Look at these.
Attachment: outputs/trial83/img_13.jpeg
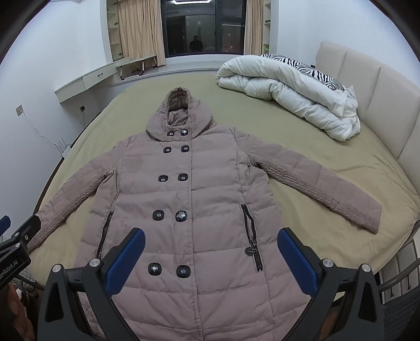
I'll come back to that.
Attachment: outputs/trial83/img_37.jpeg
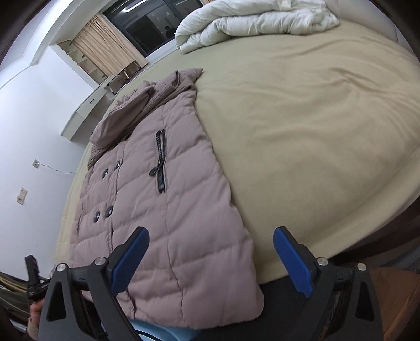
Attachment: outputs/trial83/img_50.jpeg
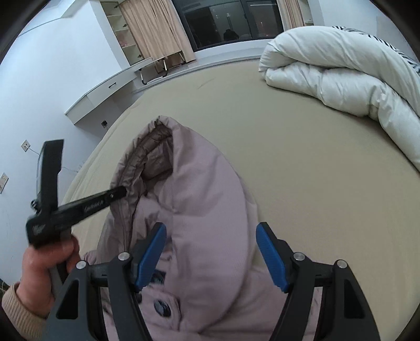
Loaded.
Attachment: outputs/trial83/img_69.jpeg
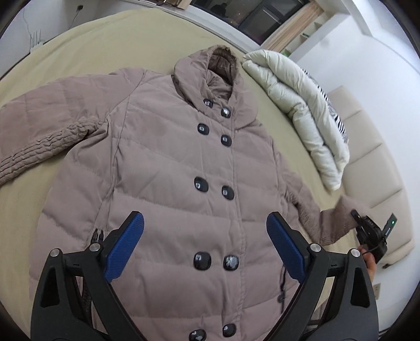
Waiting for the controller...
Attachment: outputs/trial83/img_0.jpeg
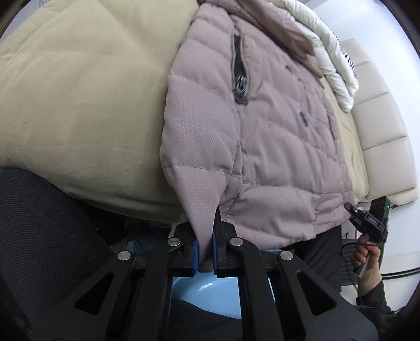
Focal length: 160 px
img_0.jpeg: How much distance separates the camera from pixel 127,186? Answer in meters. About 0.126 meters
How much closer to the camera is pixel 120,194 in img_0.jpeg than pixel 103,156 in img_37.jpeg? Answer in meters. 0.264 meters
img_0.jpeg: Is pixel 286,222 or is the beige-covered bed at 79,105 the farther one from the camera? Pixel 286,222
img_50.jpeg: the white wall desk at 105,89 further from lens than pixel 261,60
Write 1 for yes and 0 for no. 1
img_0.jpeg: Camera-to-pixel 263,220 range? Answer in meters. About 0.161 meters
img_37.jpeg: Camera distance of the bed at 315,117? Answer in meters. About 0.157 meters
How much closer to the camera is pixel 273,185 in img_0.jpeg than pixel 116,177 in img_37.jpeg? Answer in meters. 0.101 meters
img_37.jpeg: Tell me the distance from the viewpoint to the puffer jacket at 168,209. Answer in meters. About 0.180 meters
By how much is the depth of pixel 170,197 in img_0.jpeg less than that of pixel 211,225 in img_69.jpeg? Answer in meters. 0.101 meters
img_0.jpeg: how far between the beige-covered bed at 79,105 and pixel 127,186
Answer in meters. About 0.091 meters
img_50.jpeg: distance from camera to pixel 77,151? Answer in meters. About 1.273 meters
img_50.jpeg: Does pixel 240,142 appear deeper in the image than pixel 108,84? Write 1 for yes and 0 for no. 0
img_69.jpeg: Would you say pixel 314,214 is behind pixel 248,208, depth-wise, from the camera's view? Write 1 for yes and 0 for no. 1
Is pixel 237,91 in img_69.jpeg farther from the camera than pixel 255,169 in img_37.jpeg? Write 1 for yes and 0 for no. 1
